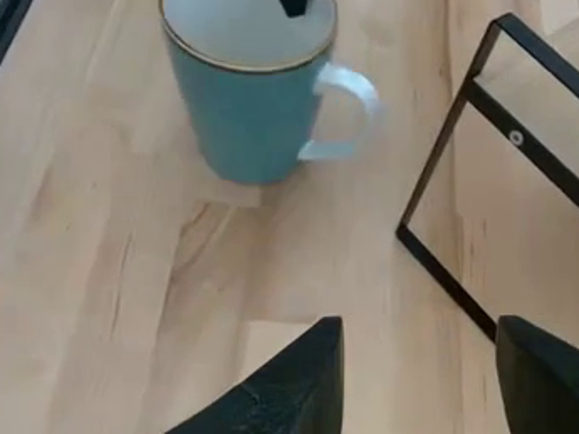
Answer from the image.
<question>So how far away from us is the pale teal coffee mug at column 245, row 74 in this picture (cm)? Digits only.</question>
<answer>28</answer>
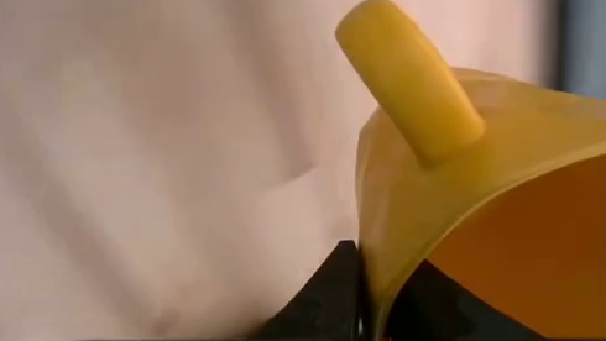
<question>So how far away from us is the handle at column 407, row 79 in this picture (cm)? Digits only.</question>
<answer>8</answer>
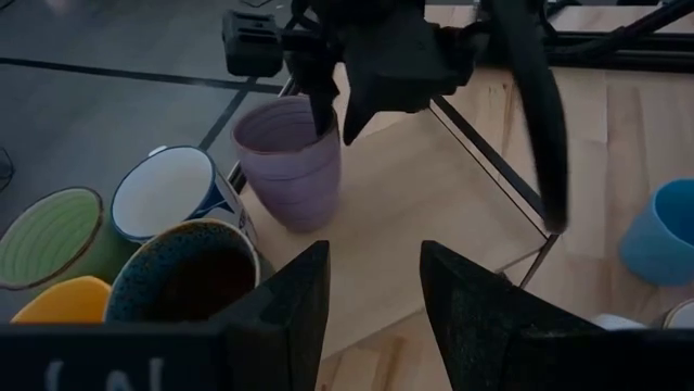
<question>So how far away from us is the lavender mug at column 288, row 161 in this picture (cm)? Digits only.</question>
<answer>26</answer>
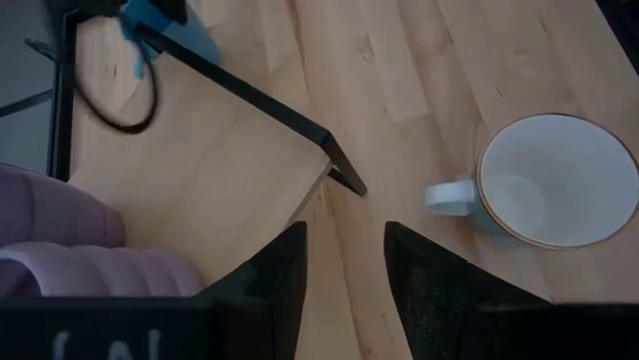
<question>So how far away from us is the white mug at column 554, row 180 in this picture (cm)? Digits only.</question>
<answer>24</answer>
